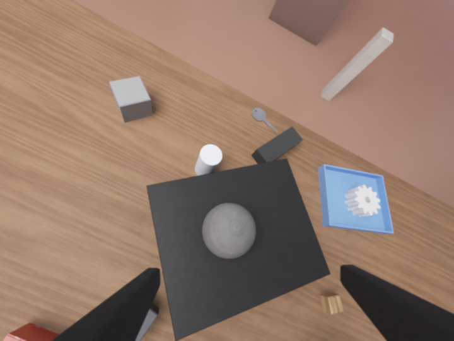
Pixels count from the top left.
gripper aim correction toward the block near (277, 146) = 6.9 cm right, 8.0 cm up
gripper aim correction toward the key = 5.0 cm right, 13.5 cm up
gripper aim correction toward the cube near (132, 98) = 13.7 cm left, 13.9 cm up
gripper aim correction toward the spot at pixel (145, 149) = 12.9 cm left, 7.3 cm up
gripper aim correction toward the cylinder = 3.4 cm left, 5.7 cm up
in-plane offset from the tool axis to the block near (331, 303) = 12.8 cm right, 13.3 cm down
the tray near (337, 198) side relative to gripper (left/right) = Right
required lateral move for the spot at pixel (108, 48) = Left
